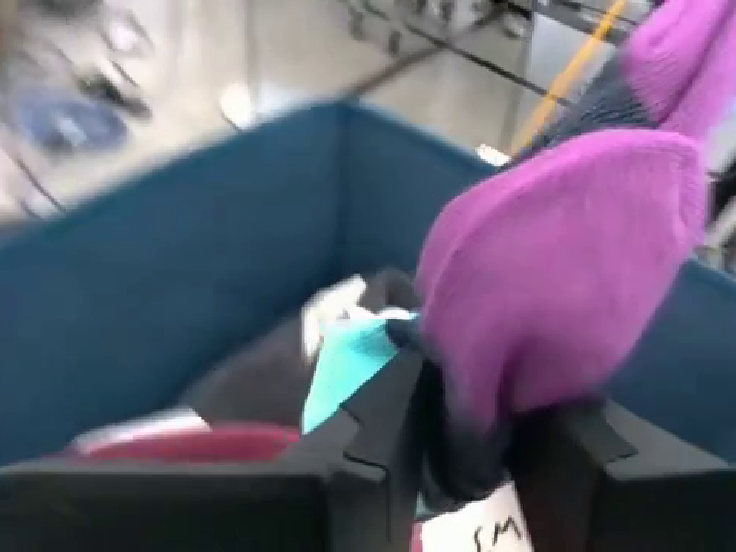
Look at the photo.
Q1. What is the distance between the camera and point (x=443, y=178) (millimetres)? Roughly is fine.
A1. 248

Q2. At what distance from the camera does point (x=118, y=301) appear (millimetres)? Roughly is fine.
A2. 210

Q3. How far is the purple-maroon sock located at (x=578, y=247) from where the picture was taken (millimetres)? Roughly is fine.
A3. 66

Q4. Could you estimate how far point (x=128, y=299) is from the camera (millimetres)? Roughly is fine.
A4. 213

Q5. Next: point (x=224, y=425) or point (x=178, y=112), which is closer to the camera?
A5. point (x=224, y=425)

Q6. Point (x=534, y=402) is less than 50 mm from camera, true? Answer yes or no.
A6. no

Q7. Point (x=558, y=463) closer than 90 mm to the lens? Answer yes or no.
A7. yes

